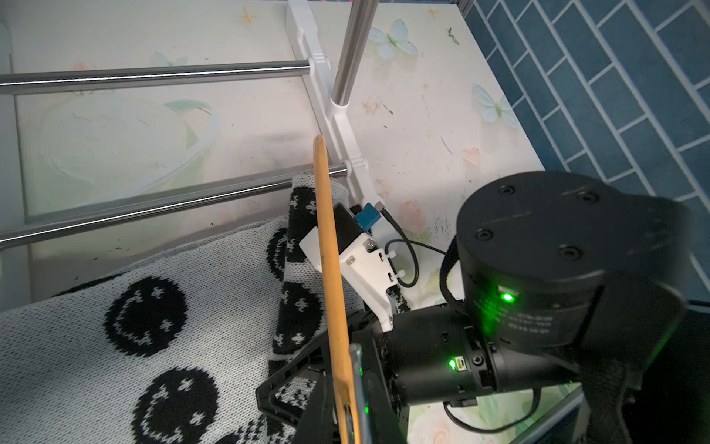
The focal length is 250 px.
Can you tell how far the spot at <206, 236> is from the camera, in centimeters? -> Depth: 28.5 centimeters.
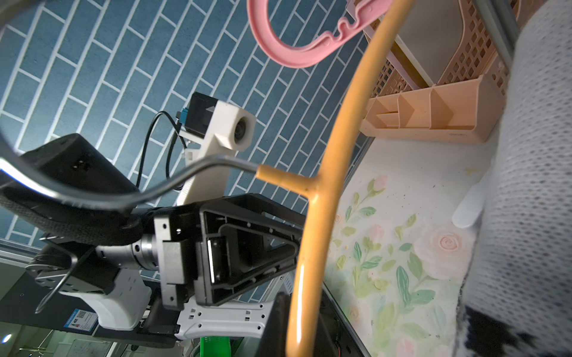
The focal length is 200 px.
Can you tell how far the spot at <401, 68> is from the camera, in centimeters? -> Depth: 40.4 centimeters.
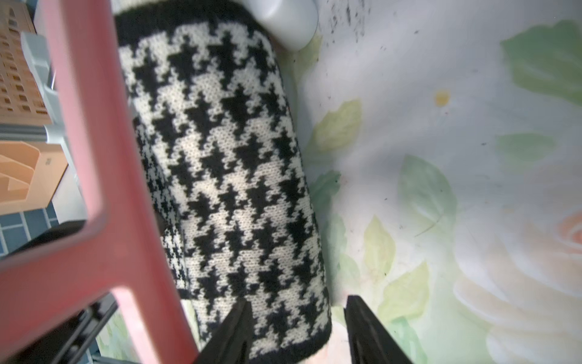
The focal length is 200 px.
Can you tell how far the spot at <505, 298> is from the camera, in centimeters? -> Depth: 11.9 centimeters.
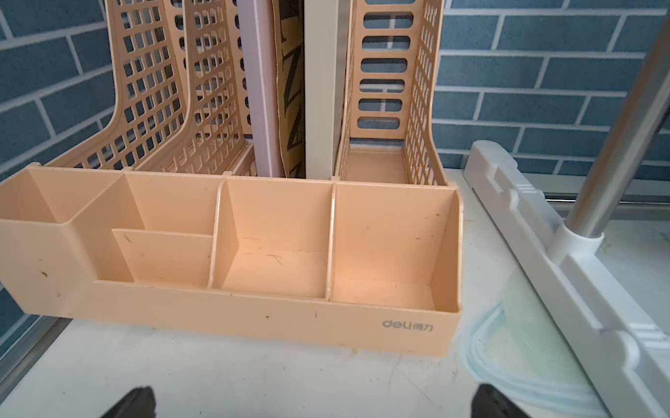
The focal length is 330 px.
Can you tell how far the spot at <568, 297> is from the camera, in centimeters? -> Depth: 25.0 centimeters.
